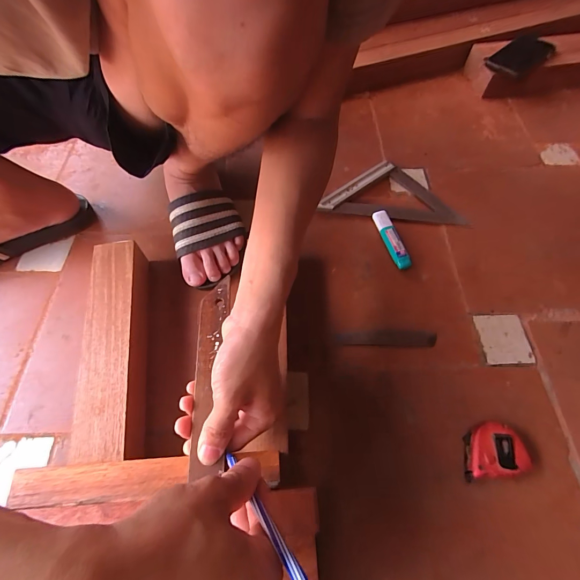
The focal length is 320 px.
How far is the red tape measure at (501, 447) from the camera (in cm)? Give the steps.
Opposite edges: (464, 458), (531, 458)
Real size: about 7.7 cm
Apparent size = 531 - 464 = 67 px
Distance = focal length * real size / apparent size = 320 * 7.7 / 67 = 36.8 cm
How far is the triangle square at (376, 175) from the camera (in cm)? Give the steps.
Opposite edges: (318, 205), (466, 222)
Real size: about 26.5 cm
Apparent size = sqrt((466 - 318)^2 + (222 - 205)^2) = 149 px
Distance = focal length * real size / apparent size = 320 * 26.5 / 149 = 56.9 cm
